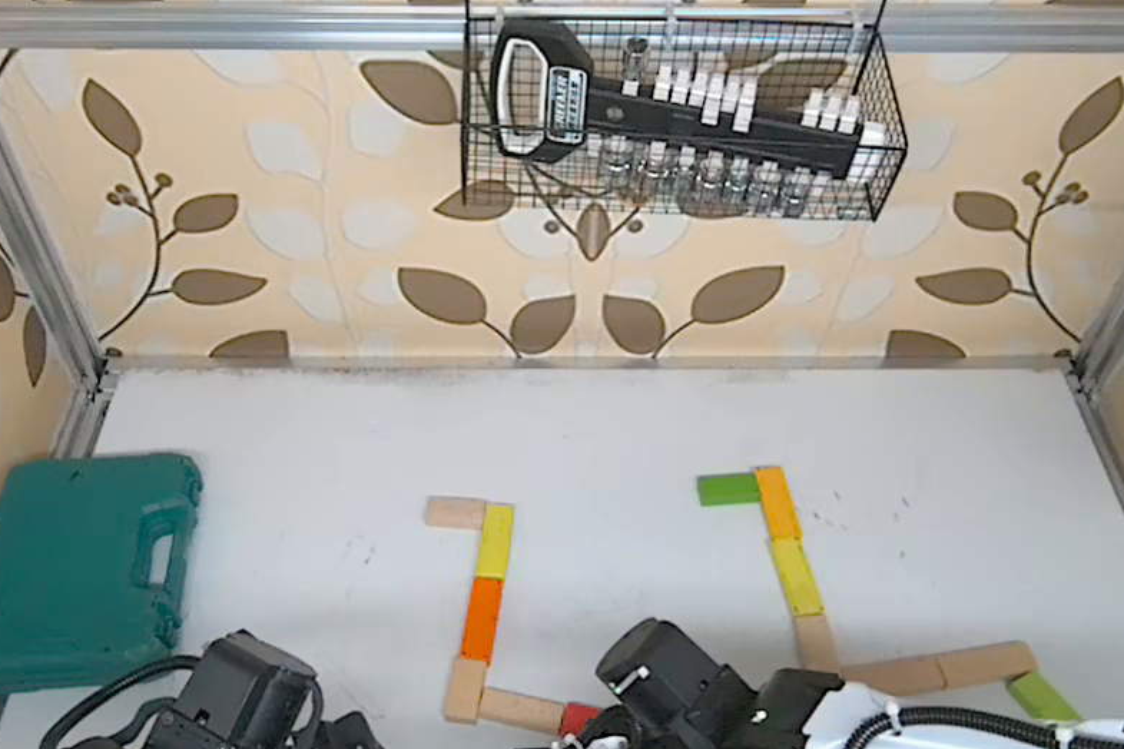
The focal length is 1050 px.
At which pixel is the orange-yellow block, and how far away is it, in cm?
(775, 489), 110.1 cm
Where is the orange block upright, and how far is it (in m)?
(478, 633), 1.006 m
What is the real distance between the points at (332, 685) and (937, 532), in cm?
62.5
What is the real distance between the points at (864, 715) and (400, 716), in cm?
47.1
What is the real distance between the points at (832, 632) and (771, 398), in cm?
31.2
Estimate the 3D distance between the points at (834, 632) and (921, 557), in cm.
13.4
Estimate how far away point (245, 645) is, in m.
0.572
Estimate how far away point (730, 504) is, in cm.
110.3
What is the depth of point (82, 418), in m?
1.245
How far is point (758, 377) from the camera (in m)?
1.216
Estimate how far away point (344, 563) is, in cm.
106.0
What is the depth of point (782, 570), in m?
1.042
